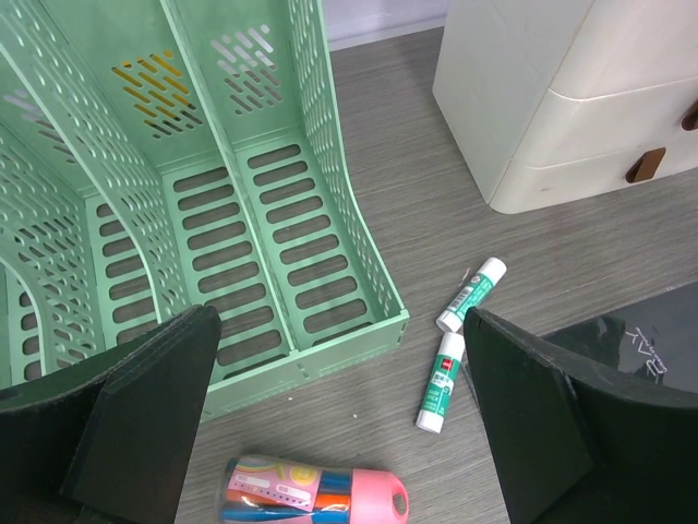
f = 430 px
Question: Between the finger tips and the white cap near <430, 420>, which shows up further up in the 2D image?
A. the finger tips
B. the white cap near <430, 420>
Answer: A. the finger tips

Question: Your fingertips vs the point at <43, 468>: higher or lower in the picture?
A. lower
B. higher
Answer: B. higher

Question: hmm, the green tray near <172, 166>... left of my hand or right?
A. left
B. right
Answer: A. left

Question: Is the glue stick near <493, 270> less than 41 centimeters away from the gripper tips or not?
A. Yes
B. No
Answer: A. Yes

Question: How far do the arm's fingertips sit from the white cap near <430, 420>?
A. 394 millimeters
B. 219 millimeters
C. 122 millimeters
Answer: B. 219 millimeters

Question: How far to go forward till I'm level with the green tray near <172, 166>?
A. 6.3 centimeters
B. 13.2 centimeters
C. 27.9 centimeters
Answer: C. 27.9 centimeters

